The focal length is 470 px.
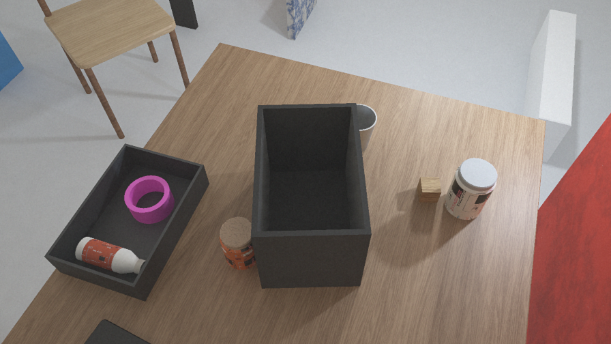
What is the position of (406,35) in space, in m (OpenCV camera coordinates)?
(0.565, -0.764, 2.649)

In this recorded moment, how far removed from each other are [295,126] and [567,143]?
1.714m

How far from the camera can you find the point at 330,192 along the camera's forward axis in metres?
1.090

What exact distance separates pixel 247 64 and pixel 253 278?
2.143 ft

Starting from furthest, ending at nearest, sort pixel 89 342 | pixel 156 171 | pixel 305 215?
pixel 156 171
pixel 305 215
pixel 89 342

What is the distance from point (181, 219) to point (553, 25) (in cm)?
211.0

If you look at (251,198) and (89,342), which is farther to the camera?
(251,198)

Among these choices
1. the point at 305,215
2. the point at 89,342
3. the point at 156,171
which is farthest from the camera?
the point at 156,171

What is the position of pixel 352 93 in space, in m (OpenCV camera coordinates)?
(0.127, -0.212, 1.280)

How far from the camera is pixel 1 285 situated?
1.799 meters

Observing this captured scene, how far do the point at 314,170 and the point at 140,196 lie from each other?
40.6 cm

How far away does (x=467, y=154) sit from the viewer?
3.789ft

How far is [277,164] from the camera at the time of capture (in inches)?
43.32

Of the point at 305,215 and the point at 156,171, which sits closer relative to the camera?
the point at 305,215

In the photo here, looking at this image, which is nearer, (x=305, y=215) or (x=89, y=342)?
(x=89, y=342)

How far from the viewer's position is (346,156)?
1079 mm

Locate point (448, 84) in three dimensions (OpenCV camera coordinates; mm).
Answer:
(733, -449, 2419)

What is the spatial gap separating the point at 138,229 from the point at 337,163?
1.544 feet

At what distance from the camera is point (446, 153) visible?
1.157 m

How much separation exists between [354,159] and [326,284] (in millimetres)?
259

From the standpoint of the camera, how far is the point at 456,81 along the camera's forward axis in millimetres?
2430

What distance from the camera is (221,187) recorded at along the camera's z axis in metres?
1.104

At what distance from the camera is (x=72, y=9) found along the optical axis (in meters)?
2.057
